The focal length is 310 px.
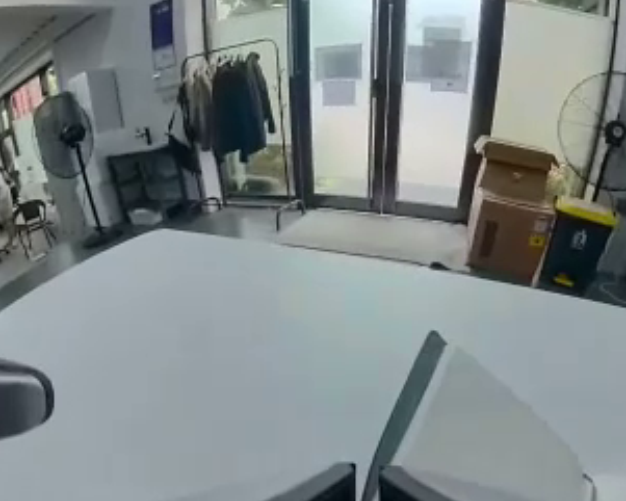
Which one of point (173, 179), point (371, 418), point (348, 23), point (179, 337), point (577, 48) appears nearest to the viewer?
point (371, 418)

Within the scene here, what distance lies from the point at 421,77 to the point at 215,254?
8.513ft

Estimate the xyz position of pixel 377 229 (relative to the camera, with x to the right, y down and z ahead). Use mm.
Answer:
(534, -183, 2633)

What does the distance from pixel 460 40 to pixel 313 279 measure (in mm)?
2716

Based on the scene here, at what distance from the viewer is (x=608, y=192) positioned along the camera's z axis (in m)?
1.714

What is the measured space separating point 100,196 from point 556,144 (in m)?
4.370

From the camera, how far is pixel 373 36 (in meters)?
2.416

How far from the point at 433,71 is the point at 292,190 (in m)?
1.644

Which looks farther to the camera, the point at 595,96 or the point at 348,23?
the point at 348,23

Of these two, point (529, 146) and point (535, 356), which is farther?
point (529, 146)

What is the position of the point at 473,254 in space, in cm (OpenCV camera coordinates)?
(105.5, 0.0, 193.2)

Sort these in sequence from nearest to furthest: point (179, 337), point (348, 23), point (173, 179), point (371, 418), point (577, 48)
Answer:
point (371, 418) → point (179, 337) → point (577, 48) → point (348, 23) → point (173, 179)

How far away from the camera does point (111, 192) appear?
10.831ft

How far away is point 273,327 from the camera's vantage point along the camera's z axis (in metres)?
0.326

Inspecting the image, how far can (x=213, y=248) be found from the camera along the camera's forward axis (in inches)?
20.90

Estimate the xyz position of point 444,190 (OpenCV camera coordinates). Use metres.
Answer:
(1.142, -0.568, 2.673)

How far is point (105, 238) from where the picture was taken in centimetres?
308.2

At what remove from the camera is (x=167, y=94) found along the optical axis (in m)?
3.029

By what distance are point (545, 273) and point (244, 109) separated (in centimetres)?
251.7

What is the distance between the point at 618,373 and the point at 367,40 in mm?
2933

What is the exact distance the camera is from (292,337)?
12.19 inches

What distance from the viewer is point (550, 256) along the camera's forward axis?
5.459 feet
